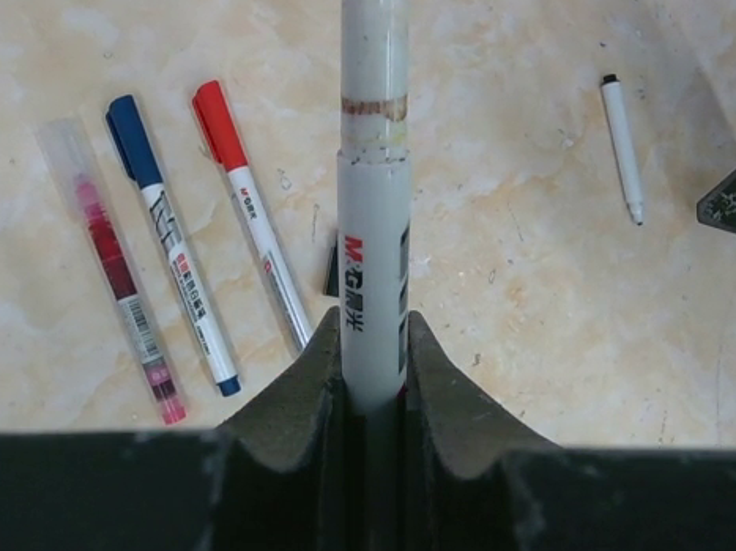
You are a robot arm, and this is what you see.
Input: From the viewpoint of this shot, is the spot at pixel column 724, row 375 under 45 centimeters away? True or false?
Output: true
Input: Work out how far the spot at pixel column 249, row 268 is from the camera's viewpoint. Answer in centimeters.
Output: The camera is 28.9 centimeters from the spot at pixel column 249, row 268.
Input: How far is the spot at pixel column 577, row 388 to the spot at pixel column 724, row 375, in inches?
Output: Around 3.7 inches, point to point.
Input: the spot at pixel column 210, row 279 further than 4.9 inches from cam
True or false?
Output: true
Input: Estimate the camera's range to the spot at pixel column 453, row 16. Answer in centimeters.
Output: I'd estimate 31.8 centimeters.
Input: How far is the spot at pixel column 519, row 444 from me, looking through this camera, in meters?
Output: The camera is 0.075 meters from the spot at pixel column 519, row 444.
